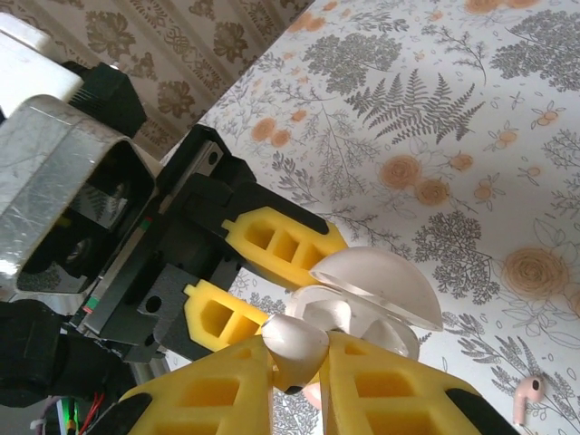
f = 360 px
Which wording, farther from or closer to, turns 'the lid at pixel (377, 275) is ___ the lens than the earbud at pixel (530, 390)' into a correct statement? Closer to
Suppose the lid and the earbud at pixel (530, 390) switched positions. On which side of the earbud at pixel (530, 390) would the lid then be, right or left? Right
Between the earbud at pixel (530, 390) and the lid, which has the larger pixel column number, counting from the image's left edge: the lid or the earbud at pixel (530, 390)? The earbud
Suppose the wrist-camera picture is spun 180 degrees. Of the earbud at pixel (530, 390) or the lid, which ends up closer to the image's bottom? The lid
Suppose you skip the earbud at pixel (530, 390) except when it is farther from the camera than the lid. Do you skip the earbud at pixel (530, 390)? No
